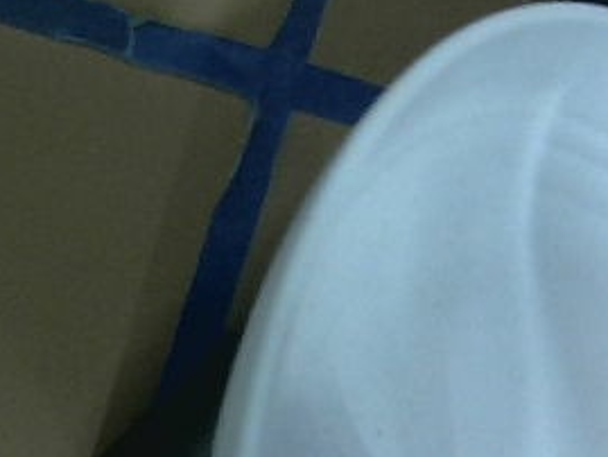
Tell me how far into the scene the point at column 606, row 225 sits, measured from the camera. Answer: The point at column 606, row 225 appears at a camera distance of 19.9 centimeters.
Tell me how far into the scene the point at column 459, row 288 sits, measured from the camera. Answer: The point at column 459, row 288 appears at a camera distance of 18.2 centimeters.
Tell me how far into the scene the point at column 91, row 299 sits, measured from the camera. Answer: The point at column 91, row 299 appears at a camera distance of 20.2 centimeters.
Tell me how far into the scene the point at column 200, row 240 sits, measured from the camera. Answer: The point at column 200, row 240 appears at a camera distance of 20.7 centimeters.
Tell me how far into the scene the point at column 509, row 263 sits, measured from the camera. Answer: The point at column 509, row 263 appears at a camera distance of 18.9 centimeters.
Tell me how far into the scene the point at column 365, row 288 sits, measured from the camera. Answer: The point at column 365, row 288 appears at a camera distance of 16.7 centimeters.
